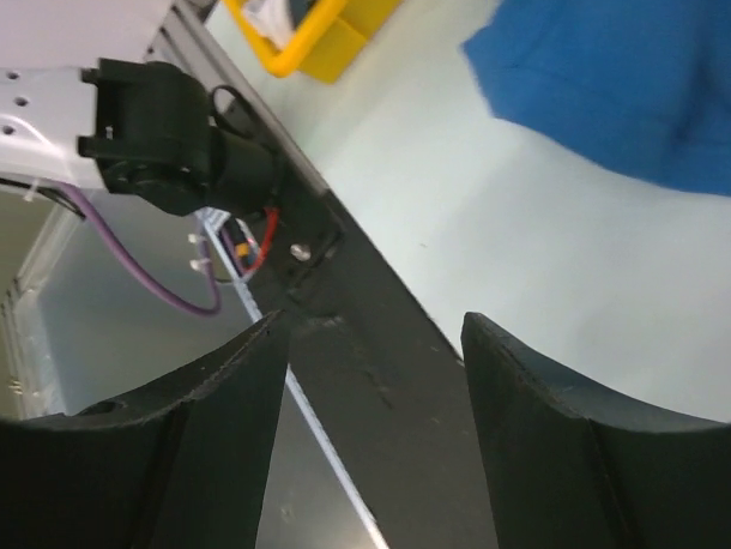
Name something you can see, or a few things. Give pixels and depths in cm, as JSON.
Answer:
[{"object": "yellow bin", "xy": [314, 31], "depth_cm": 32.6}]

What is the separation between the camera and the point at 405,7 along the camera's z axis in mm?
354

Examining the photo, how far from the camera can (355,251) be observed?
1.154ft

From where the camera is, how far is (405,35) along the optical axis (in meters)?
0.351

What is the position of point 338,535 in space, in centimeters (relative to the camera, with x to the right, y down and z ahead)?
(-1.9, 18.4, 33.0)

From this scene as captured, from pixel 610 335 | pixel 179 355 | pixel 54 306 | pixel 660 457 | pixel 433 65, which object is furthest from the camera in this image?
pixel 54 306

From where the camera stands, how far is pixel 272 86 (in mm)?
436

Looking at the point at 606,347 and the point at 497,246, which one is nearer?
the point at 606,347

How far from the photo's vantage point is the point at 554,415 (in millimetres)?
73

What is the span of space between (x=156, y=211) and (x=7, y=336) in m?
0.433

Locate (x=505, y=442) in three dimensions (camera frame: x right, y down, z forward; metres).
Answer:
(0.031, 0.037, 0.102)

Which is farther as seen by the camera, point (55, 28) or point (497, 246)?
point (55, 28)

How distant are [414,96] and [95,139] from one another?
211 millimetres

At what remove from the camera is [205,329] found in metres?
0.448

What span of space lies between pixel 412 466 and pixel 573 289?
151 millimetres

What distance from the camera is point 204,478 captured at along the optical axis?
8.1cm

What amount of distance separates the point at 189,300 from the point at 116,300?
14.9 centimetres

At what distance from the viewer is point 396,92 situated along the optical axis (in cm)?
35.0
